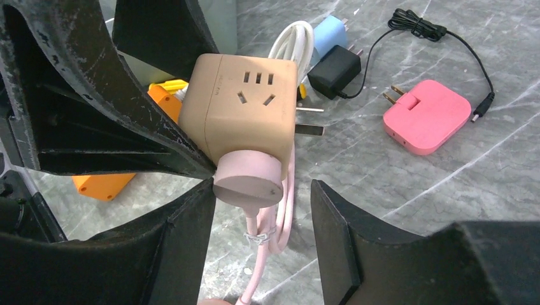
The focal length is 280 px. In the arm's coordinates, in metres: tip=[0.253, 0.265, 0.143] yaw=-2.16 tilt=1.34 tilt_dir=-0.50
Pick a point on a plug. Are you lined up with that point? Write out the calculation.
Plug: at (338, 68)
Going straight down, the gripper lands at: (264, 185)
Gap right in the picture: about 0.040 m
Gap up in the picture: about 0.160 m
Picture right, in the arm's axes = (cos(yaw), sin(yaw)) = (cos(-2.16), sin(-2.16)) = (-0.556, -0.831)
Picture up, in the arm's axes = (-sin(yaw), cos(yaw)) = (0.831, -0.556)
Move = gap right * picture right + gap up * picture up = 0.040 * (-0.556, -0.831) + 0.160 * (0.831, -0.556) = (0.111, -0.122) m
Target = tip + move = (0.253, 0.265) + (0.111, -0.122) = (0.364, 0.143) m
Length of the move = sqrt(0.111^2 + (-0.122)^2) = 0.165 m
Lined up (within 0.02 m)? 0.165 >= 0.02, so no
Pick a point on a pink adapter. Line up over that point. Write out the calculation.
Pink adapter: at (428, 114)
Going straight down, the gripper lands at: (264, 185)
Gap right in the picture: about 0.114 m
Gap up in the picture: about 0.094 m
Picture right, in the arm's axes = (cos(yaw), sin(yaw)) = (cos(-2.16), sin(-2.16)) = (-0.556, -0.831)
Picture up, in the arm's axes = (-sin(yaw), cos(yaw)) = (0.831, -0.556)
Move = gap right * picture right + gap up * picture up = 0.114 * (-0.556, -0.831) + 0.094 * (0.831, -0.556) = (0.015, -0.147) m
Target = tip + move = (0.253, 0.265) + (0.015, -0.147) = (0.268, 0.118) m
Length of the move = sqrt(0.015^2 + (-0.147)^2) = 0.148 m
Lined up to begin with (within 0.02 m)? 0.148 >= 0.02, so no
